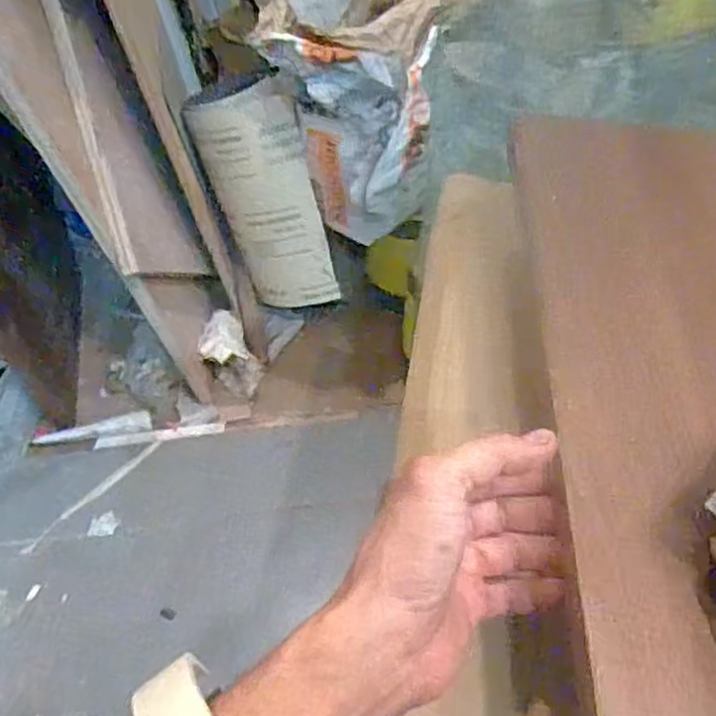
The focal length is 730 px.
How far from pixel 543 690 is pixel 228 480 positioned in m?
0.652

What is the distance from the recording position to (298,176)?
1.069 m

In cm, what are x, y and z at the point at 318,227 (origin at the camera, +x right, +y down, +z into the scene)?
(-5.9, -19.6, 109.7)

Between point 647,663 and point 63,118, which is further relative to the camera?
point 63,118

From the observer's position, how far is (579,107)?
1.207m

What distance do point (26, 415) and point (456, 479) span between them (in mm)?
911

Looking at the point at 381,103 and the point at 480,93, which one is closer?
the point at 381,103

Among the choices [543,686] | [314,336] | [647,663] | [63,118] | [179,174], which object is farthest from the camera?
[314,336]

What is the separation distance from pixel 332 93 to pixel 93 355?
553 mm

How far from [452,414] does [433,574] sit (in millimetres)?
208

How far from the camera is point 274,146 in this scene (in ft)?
3.485

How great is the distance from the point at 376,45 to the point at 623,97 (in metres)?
0.517

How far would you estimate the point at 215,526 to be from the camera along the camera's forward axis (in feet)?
3.059

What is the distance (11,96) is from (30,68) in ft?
0.156

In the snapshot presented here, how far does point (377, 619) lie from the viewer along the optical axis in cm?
27.8

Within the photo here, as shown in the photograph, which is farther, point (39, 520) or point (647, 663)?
point (39, 520)

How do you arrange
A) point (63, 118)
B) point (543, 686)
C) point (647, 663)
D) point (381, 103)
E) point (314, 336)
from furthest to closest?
point (314, 336) > point (381, 103) > point (63, 118) > point (543, 686) > point (647, 663)

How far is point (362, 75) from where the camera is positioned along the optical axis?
2.838 feet

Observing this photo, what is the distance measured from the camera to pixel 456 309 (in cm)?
52.1

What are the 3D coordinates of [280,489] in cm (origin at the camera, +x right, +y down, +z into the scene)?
(-10.4, 17.5, 97.2)

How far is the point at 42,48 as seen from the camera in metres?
0.794

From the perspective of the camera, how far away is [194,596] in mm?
886

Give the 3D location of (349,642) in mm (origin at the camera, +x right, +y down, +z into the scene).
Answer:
(-3, 108, 277)
